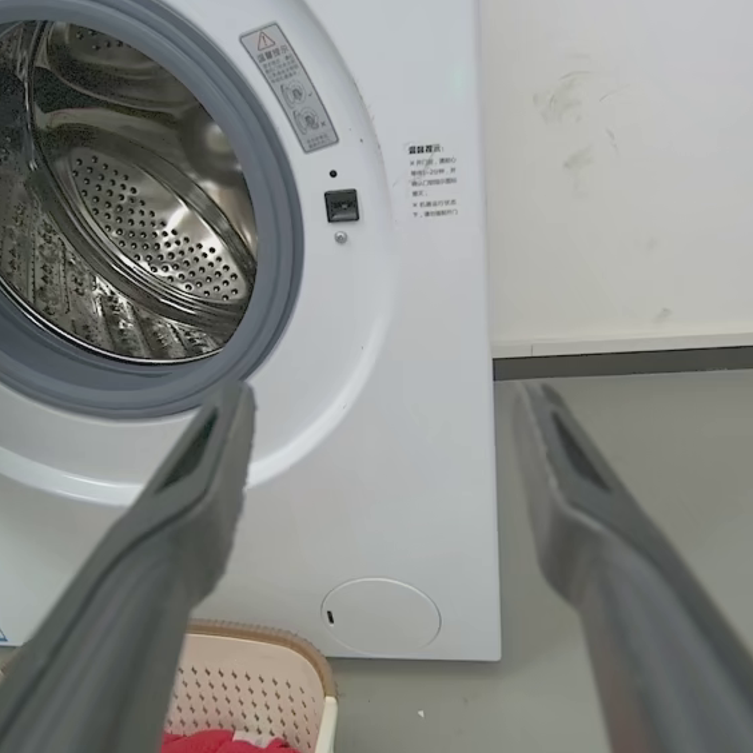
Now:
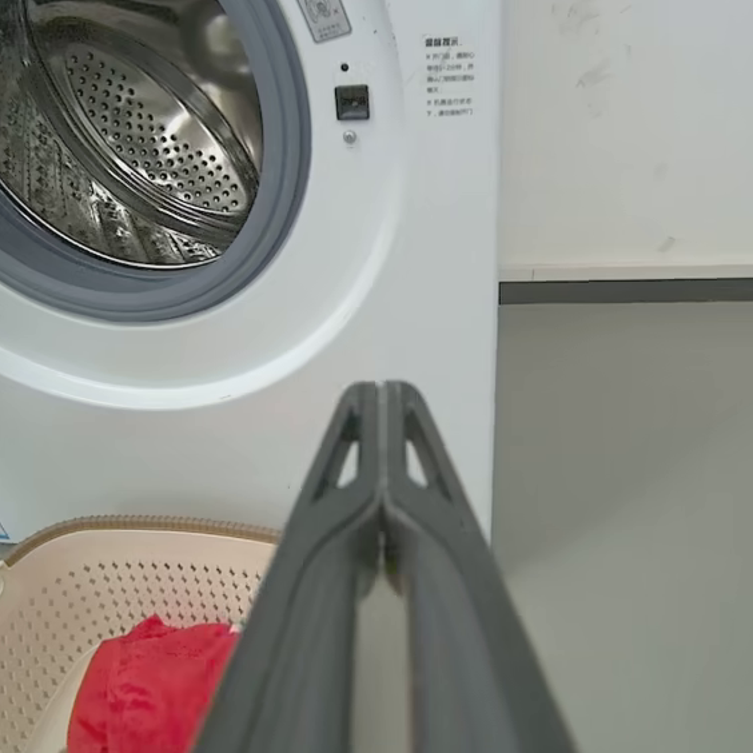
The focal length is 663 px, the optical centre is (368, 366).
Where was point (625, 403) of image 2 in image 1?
[631, 478]
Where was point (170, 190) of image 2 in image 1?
[171, 281]
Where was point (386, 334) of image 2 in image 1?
[388, 422]
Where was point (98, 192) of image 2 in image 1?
[101, 287]
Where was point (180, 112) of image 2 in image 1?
[180, 208]
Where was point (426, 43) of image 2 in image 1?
[409, 150]
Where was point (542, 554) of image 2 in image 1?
[554, 642]
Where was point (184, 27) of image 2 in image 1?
[183, 129]
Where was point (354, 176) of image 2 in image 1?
[347, 273]
